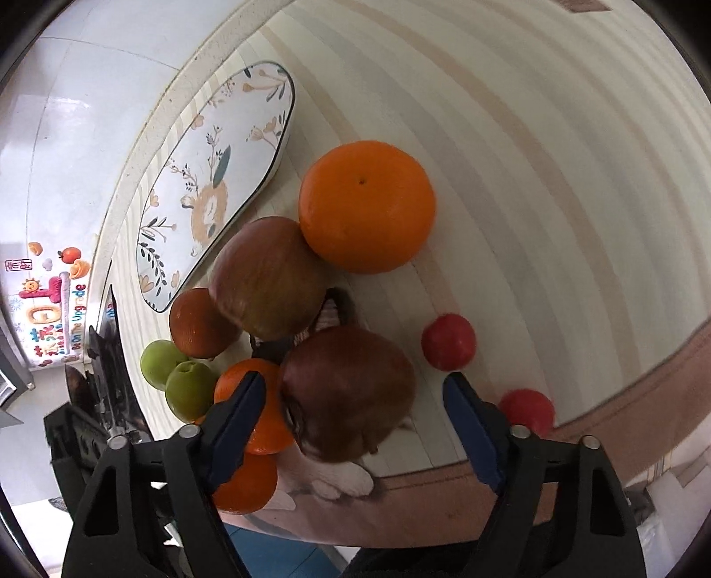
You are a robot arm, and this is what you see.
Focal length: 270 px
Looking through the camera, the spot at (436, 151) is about 0.130 meters away.
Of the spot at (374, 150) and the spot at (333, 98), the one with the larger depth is the spot at (333, 98).
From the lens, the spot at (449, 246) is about 0.132 meters away.
